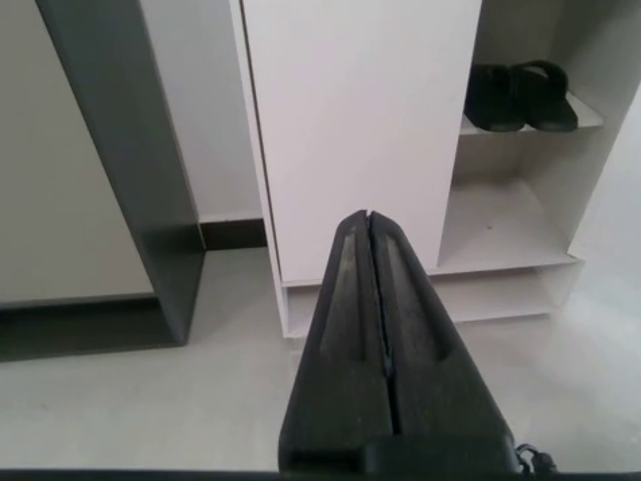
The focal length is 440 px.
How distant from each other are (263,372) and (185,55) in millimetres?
540

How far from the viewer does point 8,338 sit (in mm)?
761

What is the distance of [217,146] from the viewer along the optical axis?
84.2 cm

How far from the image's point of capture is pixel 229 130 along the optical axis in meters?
0.822

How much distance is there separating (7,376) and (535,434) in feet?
2.799

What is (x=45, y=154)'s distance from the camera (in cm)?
53.1

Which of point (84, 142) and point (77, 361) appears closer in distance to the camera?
point (84, 142)

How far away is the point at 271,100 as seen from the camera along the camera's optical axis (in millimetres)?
511

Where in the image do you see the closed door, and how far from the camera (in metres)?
(361, 119), 0.532 metres

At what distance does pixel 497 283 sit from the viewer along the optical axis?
791mm

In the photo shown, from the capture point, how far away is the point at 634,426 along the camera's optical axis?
25.58 inches

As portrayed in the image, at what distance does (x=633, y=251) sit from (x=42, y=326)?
961mm

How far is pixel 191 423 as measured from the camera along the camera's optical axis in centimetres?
67.0

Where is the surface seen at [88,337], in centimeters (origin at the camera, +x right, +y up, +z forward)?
(-39.7, -16.6, 76.1)

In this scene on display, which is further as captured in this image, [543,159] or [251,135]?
[543,159]

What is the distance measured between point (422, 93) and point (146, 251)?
0.432 metres

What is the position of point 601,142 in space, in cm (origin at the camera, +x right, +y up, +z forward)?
(40.2, 14.1, 61.9)
